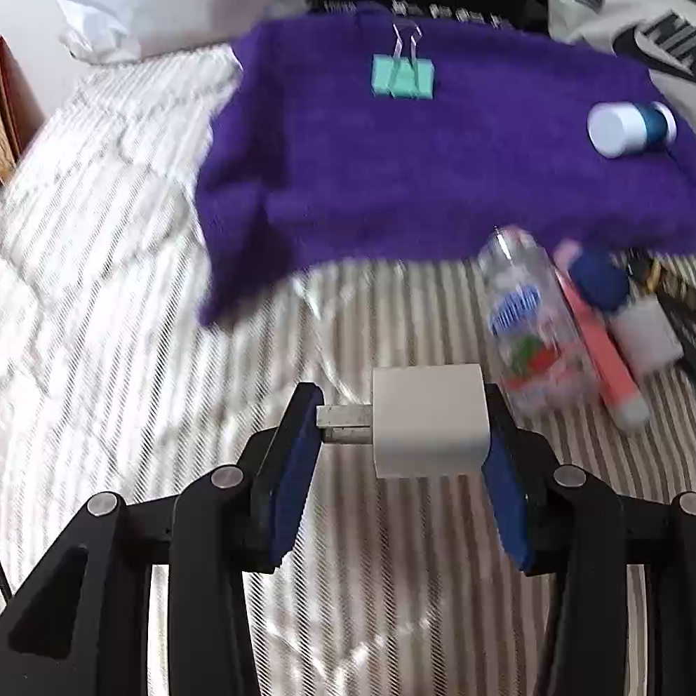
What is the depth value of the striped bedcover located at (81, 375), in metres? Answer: 0.156 metres.
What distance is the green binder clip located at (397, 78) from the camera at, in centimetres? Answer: It's 27.5 centimetres away.
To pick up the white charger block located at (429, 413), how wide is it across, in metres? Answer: About 0.027 metres across.
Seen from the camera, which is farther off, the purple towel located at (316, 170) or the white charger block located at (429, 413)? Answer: I'd go with the purple towel.
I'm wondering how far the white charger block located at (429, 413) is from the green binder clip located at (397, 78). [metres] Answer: Just about 0.248 metres.
